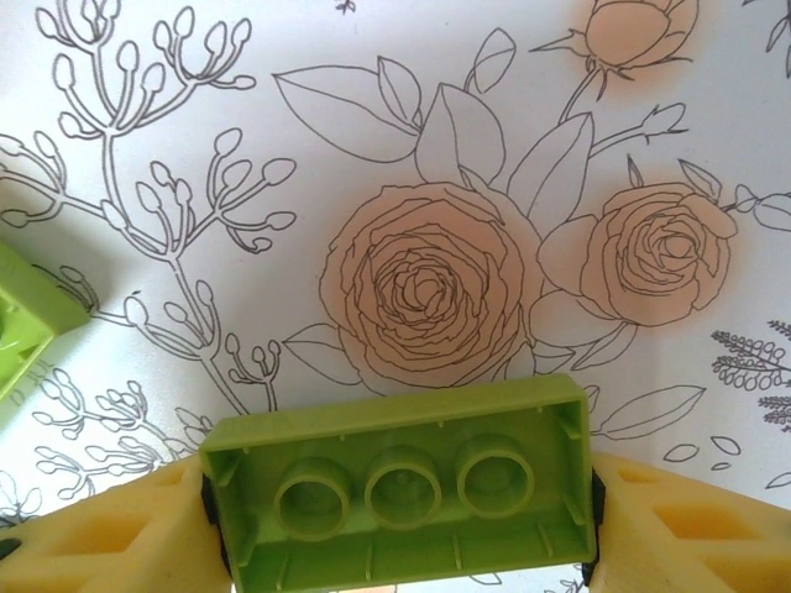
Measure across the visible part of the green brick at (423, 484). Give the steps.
Real size ≈ 6.3 cm
Edge pixels: (218, 508), (590, 466)
Size in the image = √((590 - 218)² + (508 - 466)²) = 374 px
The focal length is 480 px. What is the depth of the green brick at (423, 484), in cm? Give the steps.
Distance from the camera = focal length · real size / size in the image = 480 · 6.3 / 374 = 8.1 cm
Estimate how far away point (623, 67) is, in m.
0.08
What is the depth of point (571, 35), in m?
0.08
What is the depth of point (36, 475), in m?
0.10
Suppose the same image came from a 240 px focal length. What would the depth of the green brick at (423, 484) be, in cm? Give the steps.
Distance from the camera = focal length · real size / size in the image = 240 · 6.3 / 374 = 4.0 cm
